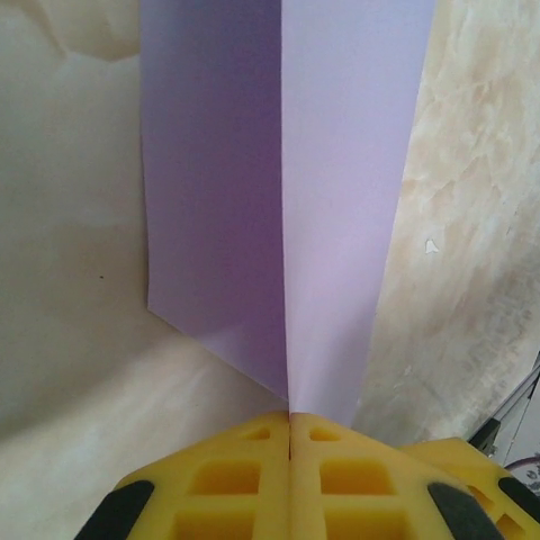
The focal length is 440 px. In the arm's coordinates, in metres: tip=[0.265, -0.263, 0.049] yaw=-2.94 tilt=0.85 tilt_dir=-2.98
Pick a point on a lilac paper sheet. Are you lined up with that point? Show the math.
Lilac paper sheet: pixel (227, 81)
Going straight down, the gripper lands at: (187, 363)
Gap right in the image ≈ 0.006 m
Gap up in the image ≈ 0.068 m
Image right, in the arm's axes = (cos(yaw), sin(yaw)) = (cos(-2.94), sin(-2.94)) = (-0.980, -0.200)
Image up, in the arm's axes = (-sin(yaw), cos(yaw)) = (0.200, -0.980)
Move = gap right · image right + gap up · image up = 0.006 · (-0.980, -0.200) + 0.068 · (0.200, -0.980) = (0.008, -0.068) m
Goal = tip + move = (0.265, -0.263) + (0.008, -0.068) = (0.273, -0.331) m
Length of the move = √(0.008² + (-0.068)²) = 0.068 m
Lined up (within 0.02 m)? 0.068 ≥ 0.02, so no
